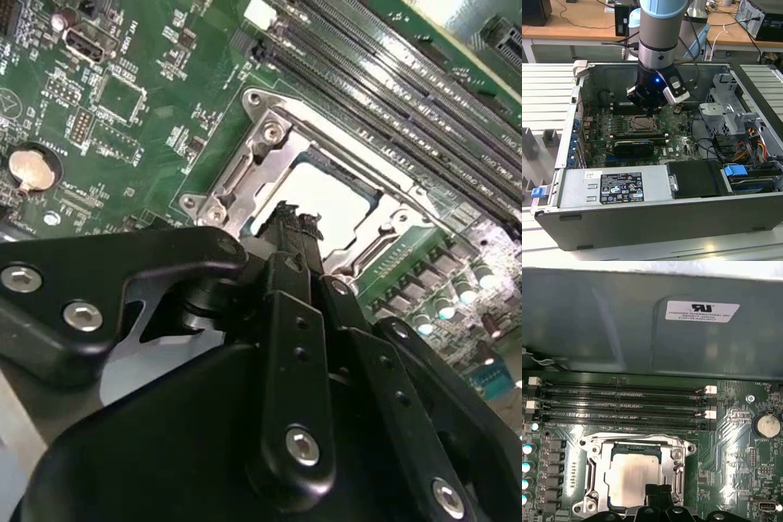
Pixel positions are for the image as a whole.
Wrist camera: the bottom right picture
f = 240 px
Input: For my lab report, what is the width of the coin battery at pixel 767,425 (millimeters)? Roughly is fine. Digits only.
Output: 24
